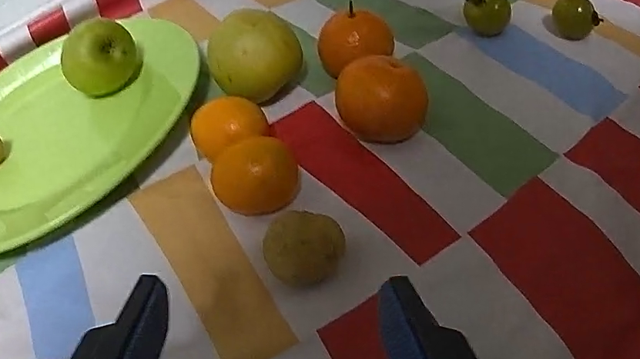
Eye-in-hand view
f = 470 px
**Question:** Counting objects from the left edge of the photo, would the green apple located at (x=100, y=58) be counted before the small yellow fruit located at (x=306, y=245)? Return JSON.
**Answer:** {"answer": "yes"}

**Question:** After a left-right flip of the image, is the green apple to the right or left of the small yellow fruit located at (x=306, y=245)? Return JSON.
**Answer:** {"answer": "right"}

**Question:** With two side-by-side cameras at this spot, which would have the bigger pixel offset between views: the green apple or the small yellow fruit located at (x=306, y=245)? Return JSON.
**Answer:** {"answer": "the small yellow fruit"}

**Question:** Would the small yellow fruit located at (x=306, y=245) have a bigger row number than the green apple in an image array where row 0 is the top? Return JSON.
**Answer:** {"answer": "yes"}

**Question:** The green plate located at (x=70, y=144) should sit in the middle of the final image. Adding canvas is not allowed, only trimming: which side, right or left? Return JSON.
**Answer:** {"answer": "right"}

